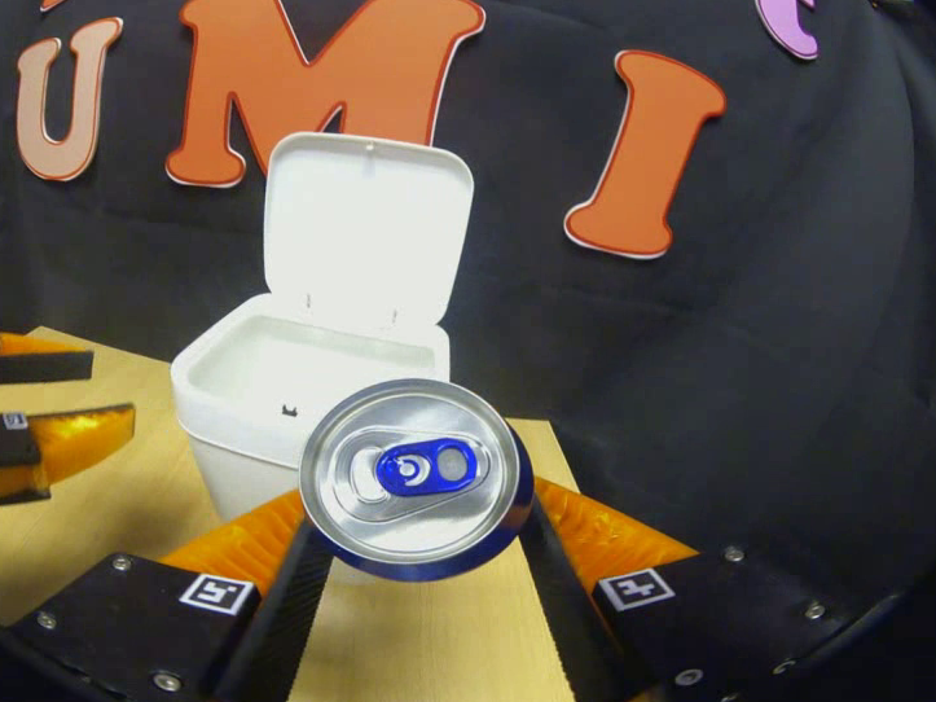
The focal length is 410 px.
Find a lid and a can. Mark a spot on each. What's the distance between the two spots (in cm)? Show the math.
Lid: at (368, 196), depth ≈ 36.8 cm
Can: at (413, 474), depth ≈ 10.2 cm
Difference across the image ≈ 17.2 cm
Depth difference = 36.8 − 10.2 = 26.6 cm
Distance = √(difference across the image² + depth difference²) = √(17.2² + 26.6²) = 31.7 cm
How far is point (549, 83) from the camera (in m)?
0.38
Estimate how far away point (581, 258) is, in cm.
50.8
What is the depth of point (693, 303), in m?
0.54
